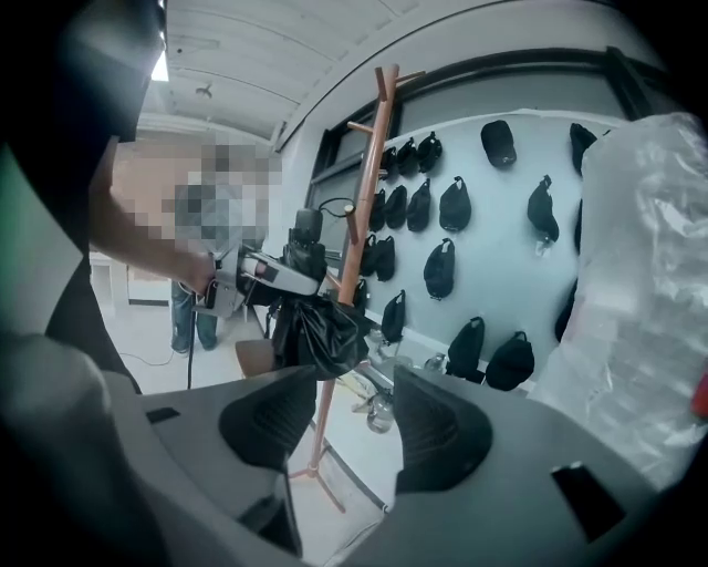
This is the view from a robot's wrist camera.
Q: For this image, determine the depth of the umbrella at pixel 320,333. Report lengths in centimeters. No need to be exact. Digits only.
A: 22
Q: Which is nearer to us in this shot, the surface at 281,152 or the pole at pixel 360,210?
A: pole at pixel 360,210
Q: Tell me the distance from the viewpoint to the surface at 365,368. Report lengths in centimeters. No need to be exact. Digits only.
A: 108
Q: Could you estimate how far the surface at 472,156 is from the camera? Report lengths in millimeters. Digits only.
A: 594
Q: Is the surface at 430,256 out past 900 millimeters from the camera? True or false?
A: False.
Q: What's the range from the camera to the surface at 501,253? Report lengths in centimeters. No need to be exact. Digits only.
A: 54
